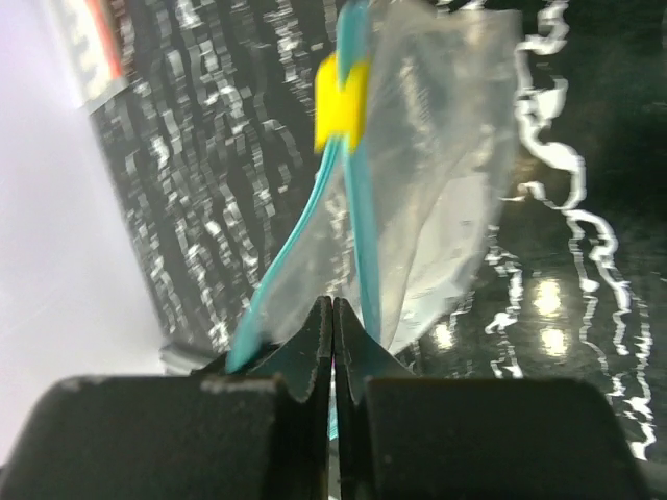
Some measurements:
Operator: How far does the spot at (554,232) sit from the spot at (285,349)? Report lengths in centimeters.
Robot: It comes to 18.3 centimeters.
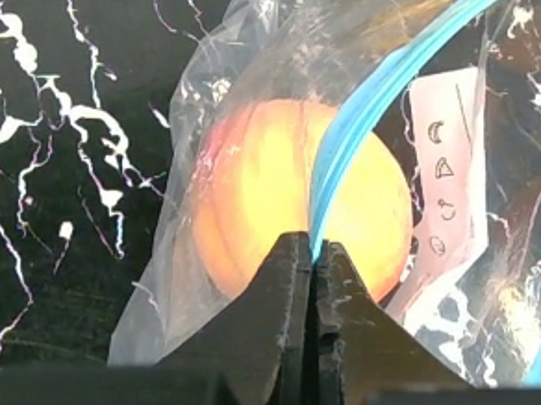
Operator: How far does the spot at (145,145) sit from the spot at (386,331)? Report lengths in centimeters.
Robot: It comes to 21.7 centimeters.
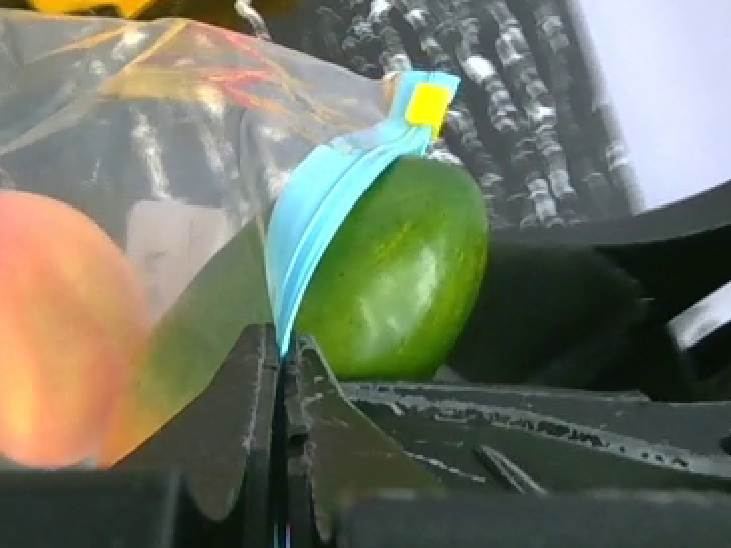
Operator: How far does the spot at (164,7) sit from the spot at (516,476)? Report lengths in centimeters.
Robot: It comes to 30.4 centimeters.
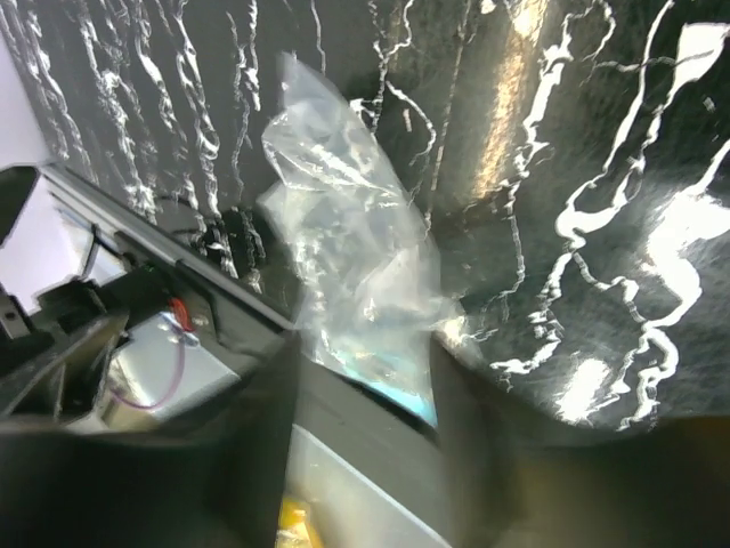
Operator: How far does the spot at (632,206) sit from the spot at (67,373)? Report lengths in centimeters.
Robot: It comes to 28.8 centimeters.
